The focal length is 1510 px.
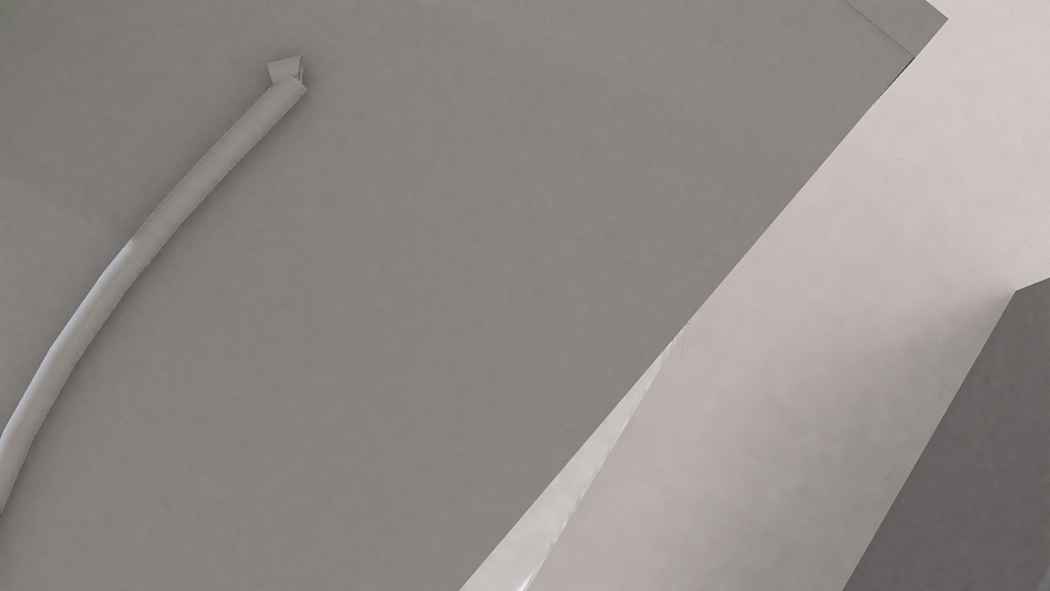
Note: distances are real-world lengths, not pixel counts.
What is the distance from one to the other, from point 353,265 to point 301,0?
0.07m

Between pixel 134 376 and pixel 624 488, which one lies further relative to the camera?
pixel 624 488

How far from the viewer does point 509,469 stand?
358mm

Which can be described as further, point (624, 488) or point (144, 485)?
point (624, 488)

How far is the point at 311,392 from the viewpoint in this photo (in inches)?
14.19

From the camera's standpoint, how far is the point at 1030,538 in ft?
3.32

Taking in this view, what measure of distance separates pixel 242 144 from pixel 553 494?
51.6 centimetres

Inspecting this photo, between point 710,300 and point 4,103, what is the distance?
3.746 ft

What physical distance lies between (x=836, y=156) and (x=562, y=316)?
1169 millimetres

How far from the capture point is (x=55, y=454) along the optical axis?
359mm

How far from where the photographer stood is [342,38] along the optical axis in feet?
1.22

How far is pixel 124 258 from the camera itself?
358mm

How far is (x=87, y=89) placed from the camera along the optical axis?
0.37 meters

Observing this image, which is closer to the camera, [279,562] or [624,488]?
[279,562]

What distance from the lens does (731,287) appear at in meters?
1.47

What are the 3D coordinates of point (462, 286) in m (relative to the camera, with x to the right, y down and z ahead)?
(-0.015, -0.002, 0.363)

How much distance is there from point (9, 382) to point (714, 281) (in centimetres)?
17.1

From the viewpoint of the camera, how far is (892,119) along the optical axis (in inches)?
58.60

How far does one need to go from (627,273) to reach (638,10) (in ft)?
0.21

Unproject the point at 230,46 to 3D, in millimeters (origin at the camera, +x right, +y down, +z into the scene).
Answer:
(-72, -61, 371)

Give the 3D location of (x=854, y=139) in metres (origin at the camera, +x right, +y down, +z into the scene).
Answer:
(0.324, -0.154, 1.486)
